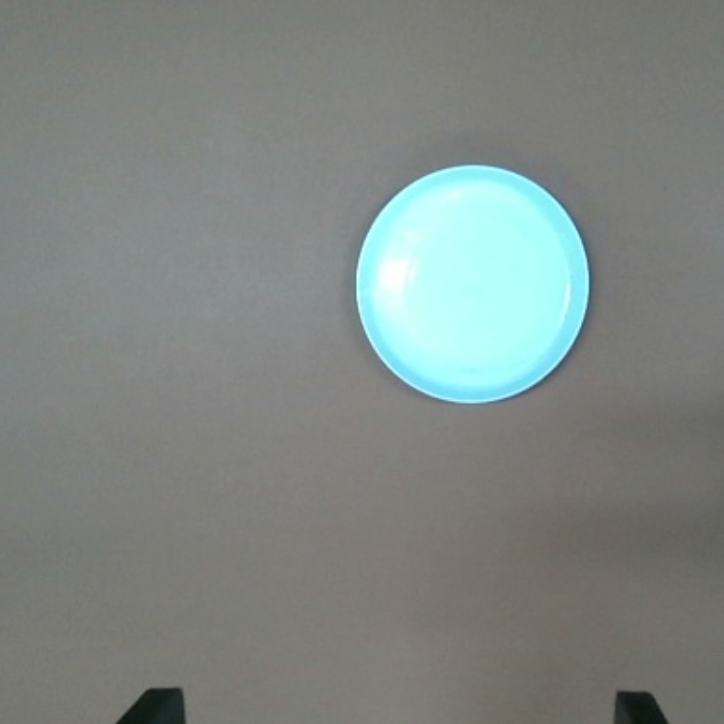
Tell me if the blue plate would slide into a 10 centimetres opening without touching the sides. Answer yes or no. no
